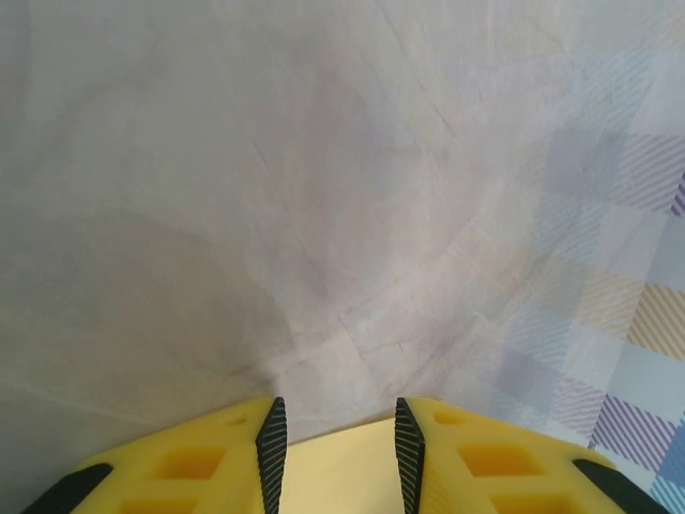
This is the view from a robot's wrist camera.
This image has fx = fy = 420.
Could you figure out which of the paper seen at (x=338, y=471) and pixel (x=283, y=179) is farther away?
the paper seen at (x=338, y=471)
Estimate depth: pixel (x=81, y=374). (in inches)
roughly 2.4 in
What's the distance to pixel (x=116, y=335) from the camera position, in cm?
roughly 6.4 cm
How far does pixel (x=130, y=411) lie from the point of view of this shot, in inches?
roughly 2.7 in
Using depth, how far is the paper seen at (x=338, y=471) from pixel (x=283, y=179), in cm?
roughly 9.0 cm
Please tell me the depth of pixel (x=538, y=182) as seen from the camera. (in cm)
roughly 16.3 cm
